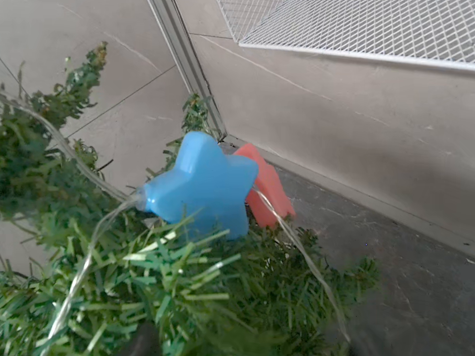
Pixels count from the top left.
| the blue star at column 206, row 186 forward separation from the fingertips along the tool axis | 0.06 metres |
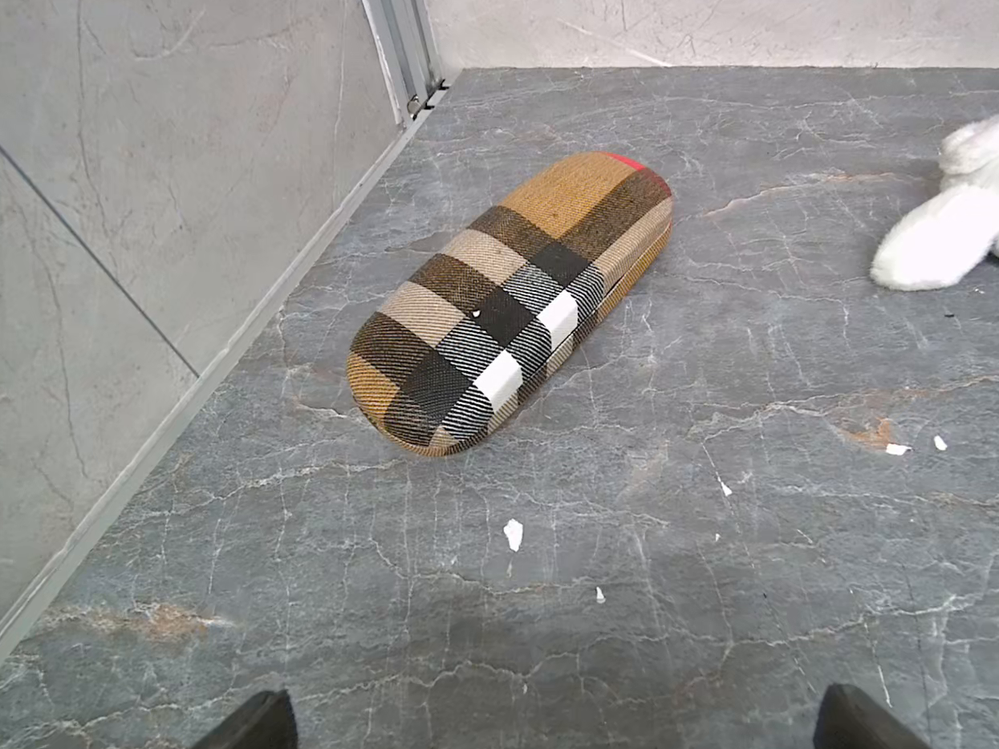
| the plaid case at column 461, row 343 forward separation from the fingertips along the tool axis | 0.11 metres |
